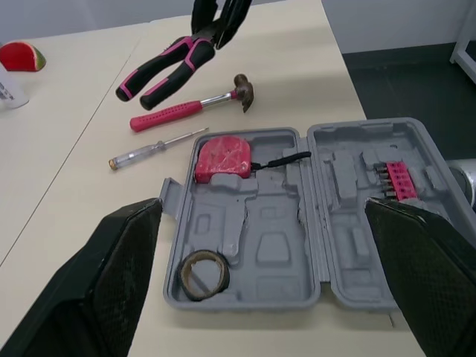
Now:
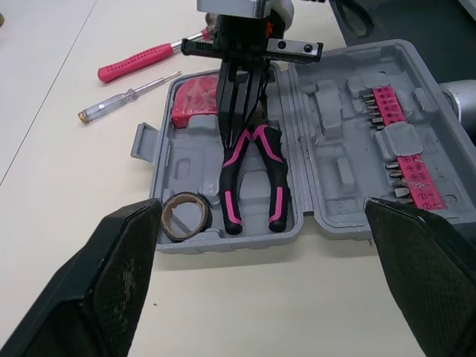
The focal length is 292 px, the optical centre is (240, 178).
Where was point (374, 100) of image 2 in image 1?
[387, 173]
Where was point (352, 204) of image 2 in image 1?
[367, 276]
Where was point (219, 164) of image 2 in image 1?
[239, 224]
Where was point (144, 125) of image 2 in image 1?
[170, 180]
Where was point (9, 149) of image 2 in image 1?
[36, 188]
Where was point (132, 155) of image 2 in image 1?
hidden
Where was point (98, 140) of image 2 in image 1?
[122, 188]
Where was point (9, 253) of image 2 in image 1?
[25, 295]
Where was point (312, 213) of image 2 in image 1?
[328, 283]
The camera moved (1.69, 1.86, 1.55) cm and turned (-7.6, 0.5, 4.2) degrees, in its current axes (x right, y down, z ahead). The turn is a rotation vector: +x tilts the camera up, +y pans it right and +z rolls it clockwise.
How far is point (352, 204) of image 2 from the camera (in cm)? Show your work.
Same point in image 1: (367, 276)
Lens distortion: small
Corrected for the turn = (367, 276) rotated by (7.6, -0.5, -4.2) degrees = (365, 225)
Parallax in y = 225 - 204 = 21 px
Pixels from centre = 225 - 178 = 47 px
Depth = (focal length · move down - pixels from centre · move ahead) / parallax = (292 · 1.86 - 47 · 1.55) / 21 = (543.12 - 72.85) / 21 = 470.27 / 21 = 22.4 cm
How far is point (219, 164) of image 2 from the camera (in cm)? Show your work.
Same point in image 1: (239, 224)
Lens distortion: small
Corrected for the turn = (239, 224) rotated by (7.6, -0.5, -4.2) degrees = (238, 185)
Parallax in y = 185 - 164 = 21 px
Pixels from centre = 185 - 178 = 7 px
Depth = (focal length · move down - pixels from centre · move ahead) / parallax = (292 · 1.86 - 7 · 1.55) / 21 = (543.12 - 10.85) / 21 = 532.27 / 21 = 25.3 cm
